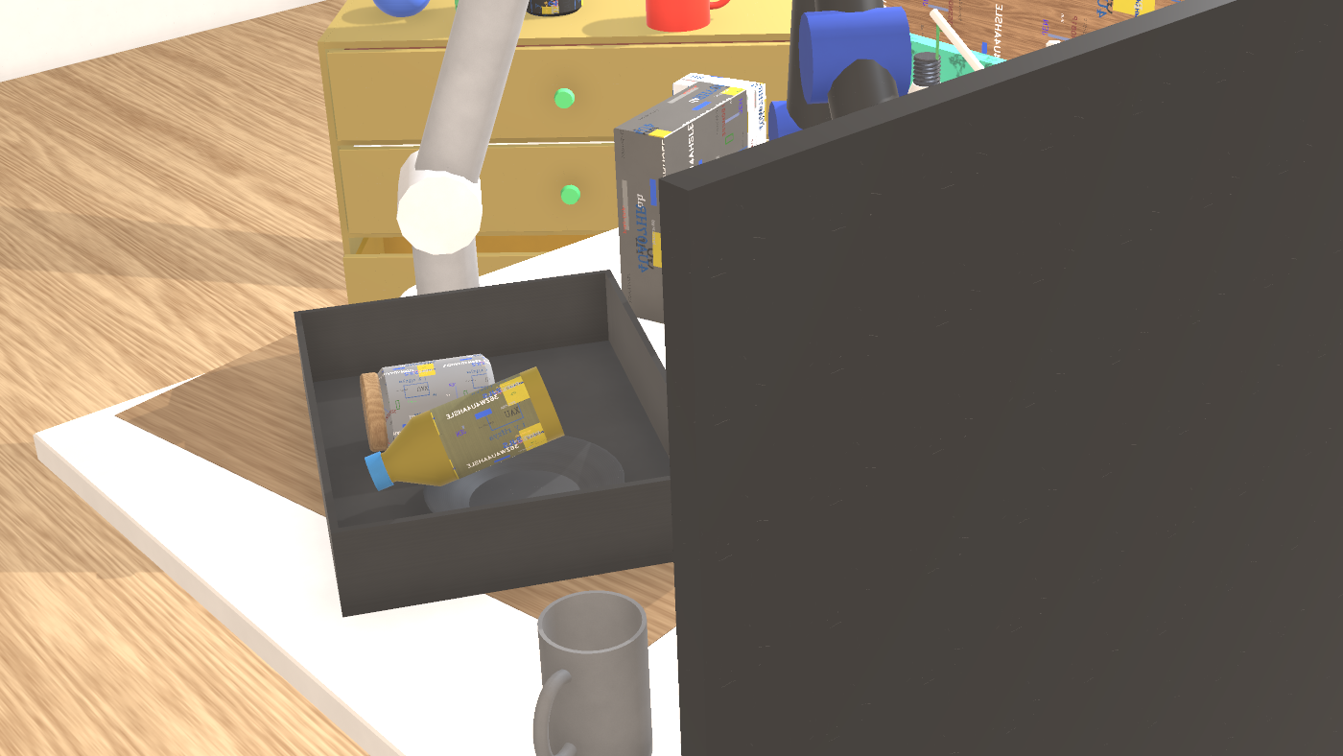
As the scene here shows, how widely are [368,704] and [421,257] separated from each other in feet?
1.932

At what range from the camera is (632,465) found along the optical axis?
158.5 centimetres

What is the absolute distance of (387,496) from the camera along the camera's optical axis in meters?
1.553

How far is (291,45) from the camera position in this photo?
490.9 centimetres

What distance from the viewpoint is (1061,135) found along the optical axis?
94.4cm

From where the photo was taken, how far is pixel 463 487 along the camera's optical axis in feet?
5.074

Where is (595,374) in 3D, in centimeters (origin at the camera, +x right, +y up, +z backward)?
(-7.2, 0.3, -173.8)

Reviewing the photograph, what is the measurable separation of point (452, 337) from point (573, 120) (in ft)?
2.787

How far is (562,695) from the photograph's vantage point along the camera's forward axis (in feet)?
3.929

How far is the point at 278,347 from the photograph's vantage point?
71.59 inches

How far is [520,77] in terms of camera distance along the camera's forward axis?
2.519 meters

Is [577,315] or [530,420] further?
[577,315]

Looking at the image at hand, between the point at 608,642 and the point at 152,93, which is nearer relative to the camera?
the point at 608,642

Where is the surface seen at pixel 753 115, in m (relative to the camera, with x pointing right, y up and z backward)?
(0.085, 0.270, -1.910)

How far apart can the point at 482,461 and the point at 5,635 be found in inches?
51.41

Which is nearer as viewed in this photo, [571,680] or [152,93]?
[571,680]

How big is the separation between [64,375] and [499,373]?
1.733 metres
